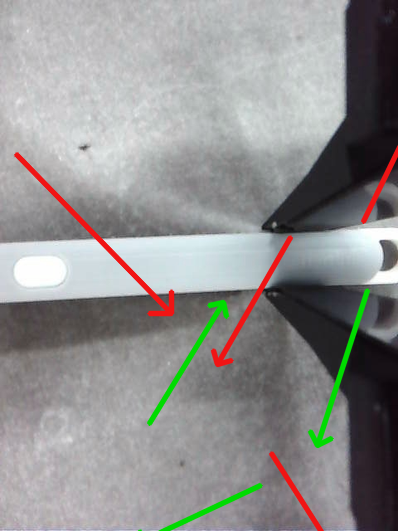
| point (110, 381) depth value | 5.3 inches |
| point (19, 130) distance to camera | 5.6 inches |
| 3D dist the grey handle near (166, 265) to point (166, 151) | 1.9 inches |
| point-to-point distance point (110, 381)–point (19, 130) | 3.9 inches |
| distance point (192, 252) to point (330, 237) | 1.7 inches |
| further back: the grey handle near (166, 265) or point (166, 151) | point (166, 151) |
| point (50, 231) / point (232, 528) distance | 4.9 inches |
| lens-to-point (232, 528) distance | 5.2 inches |
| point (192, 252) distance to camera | 4.5 inches |
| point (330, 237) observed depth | 4.7 inches |
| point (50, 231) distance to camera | 5.5 inches |
